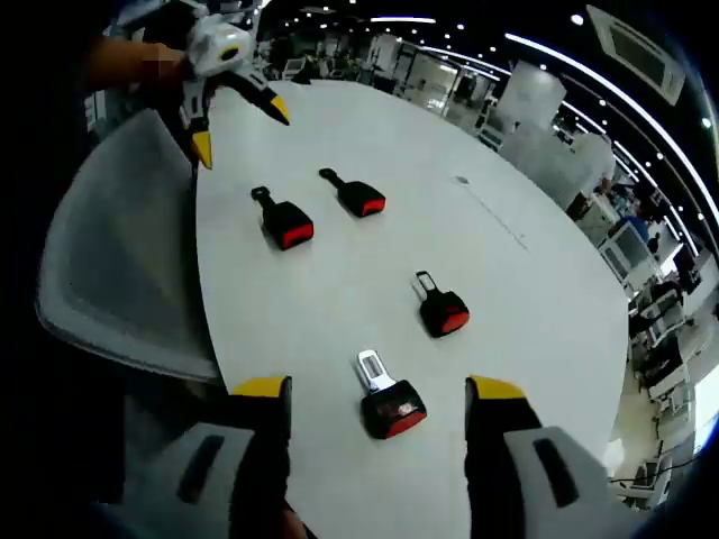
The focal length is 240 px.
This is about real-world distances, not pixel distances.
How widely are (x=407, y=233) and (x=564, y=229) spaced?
340 mm

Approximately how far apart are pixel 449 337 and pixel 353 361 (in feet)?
0.287

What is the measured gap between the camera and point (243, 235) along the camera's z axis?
0.682ft

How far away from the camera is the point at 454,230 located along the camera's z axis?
256 millimetres

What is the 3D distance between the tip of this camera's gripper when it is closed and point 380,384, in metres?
0.036

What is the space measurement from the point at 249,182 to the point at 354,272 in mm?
168

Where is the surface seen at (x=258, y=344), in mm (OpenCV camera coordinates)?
(-85, 54, 167)

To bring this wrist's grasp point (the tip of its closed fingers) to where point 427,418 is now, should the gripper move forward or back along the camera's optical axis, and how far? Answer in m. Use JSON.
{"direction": "forward", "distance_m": 0.037}

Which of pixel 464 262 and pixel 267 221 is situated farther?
pixel 464 262

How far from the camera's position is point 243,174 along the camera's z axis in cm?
24.6

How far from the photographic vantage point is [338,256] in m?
0.215

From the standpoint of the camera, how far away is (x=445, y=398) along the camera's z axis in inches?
6.75

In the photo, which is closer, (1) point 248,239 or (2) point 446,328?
(2) point 446,328

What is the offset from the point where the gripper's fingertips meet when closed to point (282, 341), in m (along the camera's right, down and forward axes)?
(-0.070, -0.010, 0.046)

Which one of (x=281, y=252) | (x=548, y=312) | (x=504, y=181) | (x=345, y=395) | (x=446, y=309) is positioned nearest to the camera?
(x=345, y=395)

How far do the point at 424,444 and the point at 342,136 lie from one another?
1.263 feet

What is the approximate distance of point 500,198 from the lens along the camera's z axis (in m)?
0.310

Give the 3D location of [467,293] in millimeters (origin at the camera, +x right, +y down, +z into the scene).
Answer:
(100, 18, 221)

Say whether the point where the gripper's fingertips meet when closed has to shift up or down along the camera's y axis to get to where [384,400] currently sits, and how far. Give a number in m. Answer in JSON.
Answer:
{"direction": "down", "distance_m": 0.021}

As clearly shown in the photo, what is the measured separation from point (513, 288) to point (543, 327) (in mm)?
63

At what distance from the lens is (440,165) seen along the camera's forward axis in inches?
12.39

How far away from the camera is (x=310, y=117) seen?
33.0cm

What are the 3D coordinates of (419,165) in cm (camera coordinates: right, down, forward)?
(7.3, -15.3, 30.3)

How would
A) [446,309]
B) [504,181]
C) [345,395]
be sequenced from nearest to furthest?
[345,395]
[446,309]
[504,181]

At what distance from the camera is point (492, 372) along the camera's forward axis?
18.8cm

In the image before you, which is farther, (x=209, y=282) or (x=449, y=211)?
(x=449, y=211)

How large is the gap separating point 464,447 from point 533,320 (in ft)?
0.523
